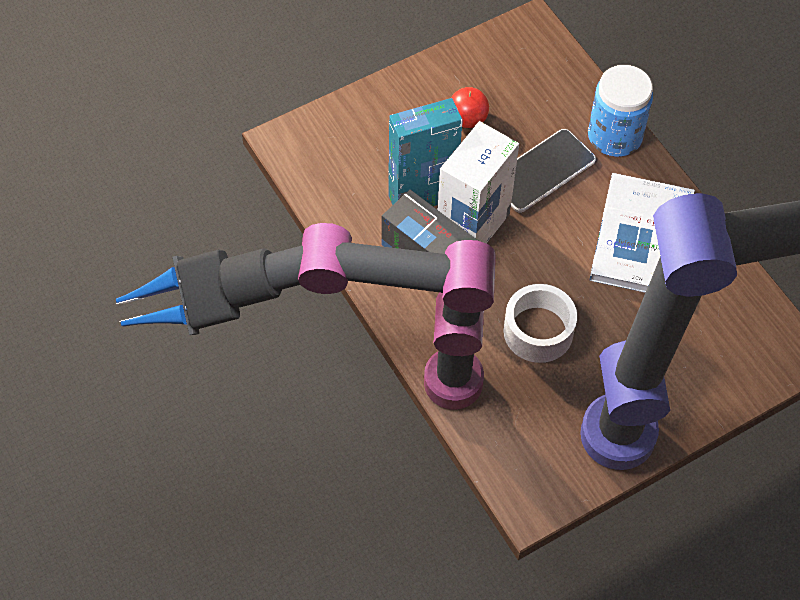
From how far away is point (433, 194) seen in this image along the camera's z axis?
2201mm

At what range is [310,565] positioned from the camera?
2.636 metres

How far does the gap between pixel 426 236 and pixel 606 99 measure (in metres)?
0.326

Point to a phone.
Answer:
(548,168)

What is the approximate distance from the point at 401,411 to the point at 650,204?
0.751m

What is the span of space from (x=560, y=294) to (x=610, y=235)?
14.1 centimetres

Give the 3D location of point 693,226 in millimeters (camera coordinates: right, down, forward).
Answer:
(304, -76, 1610)

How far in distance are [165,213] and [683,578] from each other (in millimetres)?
1181

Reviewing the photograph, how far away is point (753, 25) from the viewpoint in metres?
3.239

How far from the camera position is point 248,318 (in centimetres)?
287.4

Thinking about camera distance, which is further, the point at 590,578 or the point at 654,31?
the point at 654,31

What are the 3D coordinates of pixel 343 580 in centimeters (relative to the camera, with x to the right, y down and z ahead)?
(-9.5, 47.3, 262.4)

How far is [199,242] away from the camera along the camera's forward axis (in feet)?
9.696

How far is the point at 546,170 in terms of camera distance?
225.2 cm

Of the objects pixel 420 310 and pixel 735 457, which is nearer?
pixel 420 310

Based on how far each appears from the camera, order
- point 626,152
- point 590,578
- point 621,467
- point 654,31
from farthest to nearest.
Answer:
point 654,31 → point 590,578 → point 626,152 → point 621,467

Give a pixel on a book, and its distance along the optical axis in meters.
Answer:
[630, 232], 2.187 meters

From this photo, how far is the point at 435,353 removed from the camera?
2.073 metres

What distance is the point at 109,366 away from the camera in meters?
2.821
